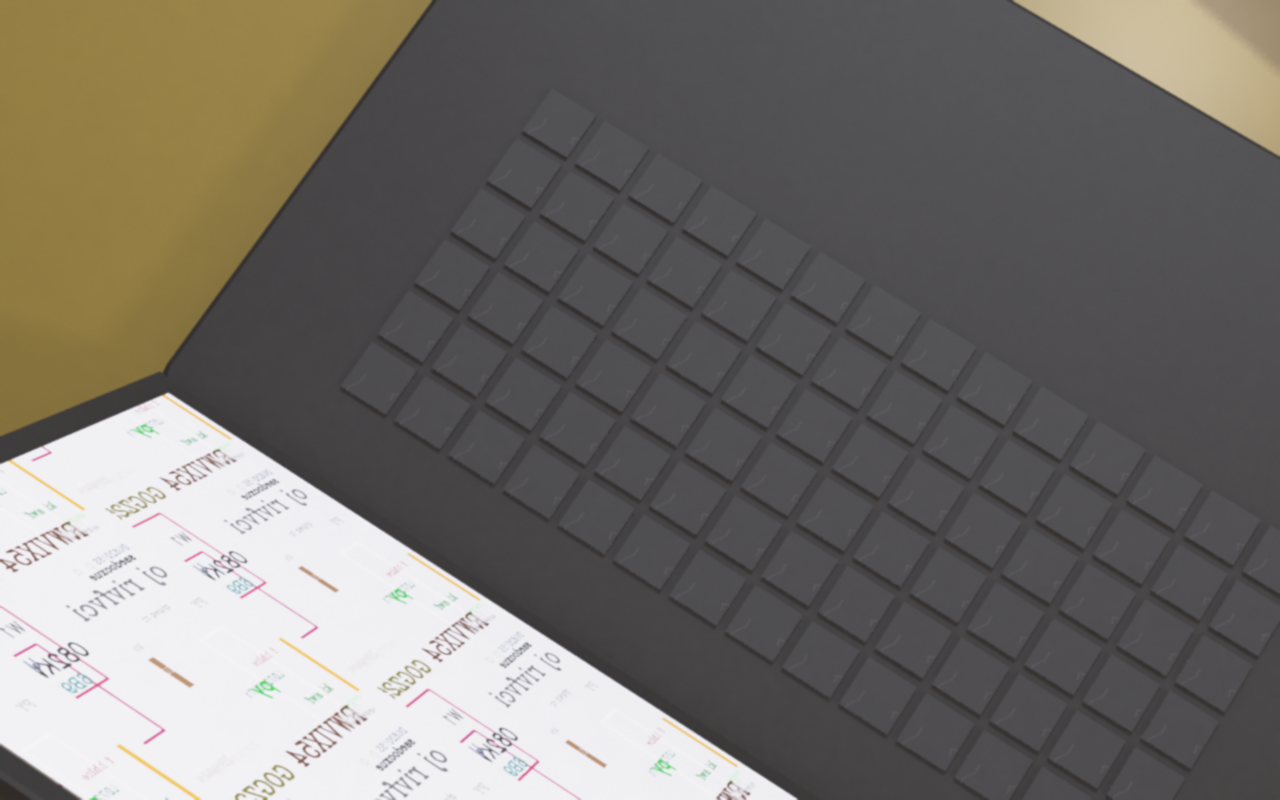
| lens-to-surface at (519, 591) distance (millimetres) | 786 |
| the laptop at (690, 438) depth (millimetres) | 798 |
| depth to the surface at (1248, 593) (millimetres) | 783 |
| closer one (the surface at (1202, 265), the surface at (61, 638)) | surface at (61, 638) |
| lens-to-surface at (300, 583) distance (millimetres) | 730 |
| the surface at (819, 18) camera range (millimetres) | 834 |
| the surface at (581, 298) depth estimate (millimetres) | 809 |
